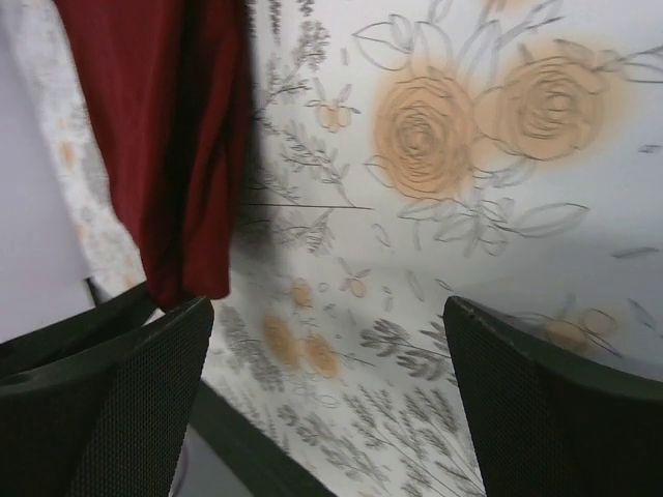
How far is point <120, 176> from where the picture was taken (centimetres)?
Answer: 31.2
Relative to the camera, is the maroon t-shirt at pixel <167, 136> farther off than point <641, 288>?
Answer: yes
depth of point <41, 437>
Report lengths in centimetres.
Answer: 6.2
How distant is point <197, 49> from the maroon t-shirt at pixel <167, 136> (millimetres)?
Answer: 41
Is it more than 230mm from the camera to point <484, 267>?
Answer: no
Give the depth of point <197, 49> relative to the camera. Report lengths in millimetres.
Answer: 179
